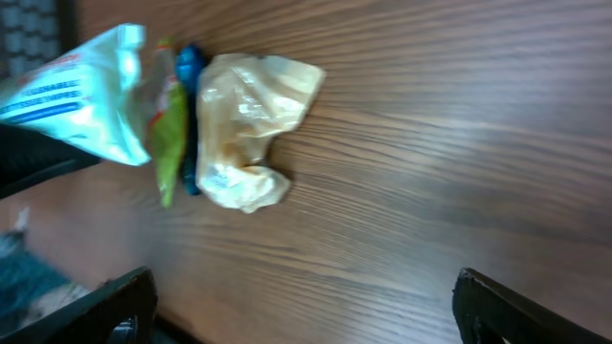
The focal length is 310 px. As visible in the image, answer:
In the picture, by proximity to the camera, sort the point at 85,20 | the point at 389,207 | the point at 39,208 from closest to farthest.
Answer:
the point at 389,207
the point at 85,20
the point at 39,208

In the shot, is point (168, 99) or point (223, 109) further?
point (168, 99)

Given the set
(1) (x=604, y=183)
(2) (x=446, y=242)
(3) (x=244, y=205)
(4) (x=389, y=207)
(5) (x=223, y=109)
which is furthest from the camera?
(3) (x=244, y=205)

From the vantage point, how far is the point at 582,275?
9.06 inches

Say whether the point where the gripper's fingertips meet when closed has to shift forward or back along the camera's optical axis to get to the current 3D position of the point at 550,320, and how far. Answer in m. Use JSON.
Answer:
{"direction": "back", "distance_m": 0.032}

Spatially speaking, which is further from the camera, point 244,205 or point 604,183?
point 244,205

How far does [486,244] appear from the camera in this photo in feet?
0.856

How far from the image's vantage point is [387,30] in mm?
283

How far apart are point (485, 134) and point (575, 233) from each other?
0.317 ft

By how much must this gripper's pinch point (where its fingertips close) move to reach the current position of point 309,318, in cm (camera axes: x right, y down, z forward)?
(0.7, 14.0, 27.0)

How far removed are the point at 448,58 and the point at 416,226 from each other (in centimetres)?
15.1

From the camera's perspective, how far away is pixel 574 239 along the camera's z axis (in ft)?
0.755

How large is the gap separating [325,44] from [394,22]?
7.0cm

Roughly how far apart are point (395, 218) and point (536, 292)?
123mm

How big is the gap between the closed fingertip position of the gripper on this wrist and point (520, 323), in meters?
0.055

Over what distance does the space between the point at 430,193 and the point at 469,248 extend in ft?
0.186

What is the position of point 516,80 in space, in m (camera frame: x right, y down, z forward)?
(0.165, -0.069, 0.238)

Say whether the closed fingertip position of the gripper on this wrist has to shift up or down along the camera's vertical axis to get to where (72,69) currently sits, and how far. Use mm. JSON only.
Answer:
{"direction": "up", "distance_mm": 91}

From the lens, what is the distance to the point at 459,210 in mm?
268

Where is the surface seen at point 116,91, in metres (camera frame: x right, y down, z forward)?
(-0.105, -0.044, 0.173)

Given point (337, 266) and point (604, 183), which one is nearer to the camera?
point (604, 183)

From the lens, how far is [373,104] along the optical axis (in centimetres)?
29.8

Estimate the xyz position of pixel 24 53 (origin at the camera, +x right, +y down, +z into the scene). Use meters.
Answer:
(-0.432, -0.182, 0.477)

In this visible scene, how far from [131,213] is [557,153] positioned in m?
0.585

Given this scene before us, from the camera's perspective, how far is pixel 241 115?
333 millimetres

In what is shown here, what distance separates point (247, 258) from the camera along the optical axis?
0.406 metres

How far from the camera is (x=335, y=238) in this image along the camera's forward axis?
13.20 inches
